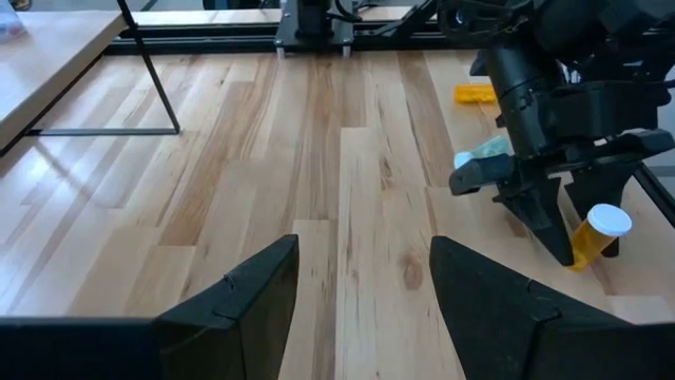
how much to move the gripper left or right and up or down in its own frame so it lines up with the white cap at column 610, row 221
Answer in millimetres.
Move the gripper 192 millimetres to the right and 51 millimetres down.

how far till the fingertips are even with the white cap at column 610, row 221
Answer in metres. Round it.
Roughly 0.13 metres ahead of the tips.

